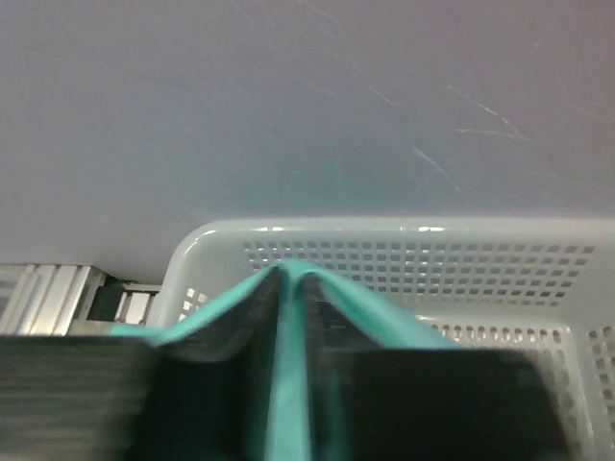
Report the depth value at the point at [50, 264]. Answer in a sentence.
Answer: The depth of the point at [50, 264] is 43.6 centimeters.
Report the depth value at the point at [362, 223]. Answer in a sentence.
Answer: The depth of the point at [362, 223] is 26.9 centimeters.
Report the depth value at the point at [531, 344]. Answer in a sentence.
Answer: The depth of the point at [531, 344] is 30.4 centimeters.
Report the depth value at the point at [239, 247]. Answer in a sentence.
Answer: The depth of the point at [239, 247] is 29.8 centimeters.
Report the depth value at the point at [263, 181]. Answer in a sentence.
Answer: The depth of the point at [263, 181] is 24.4 centimeters.
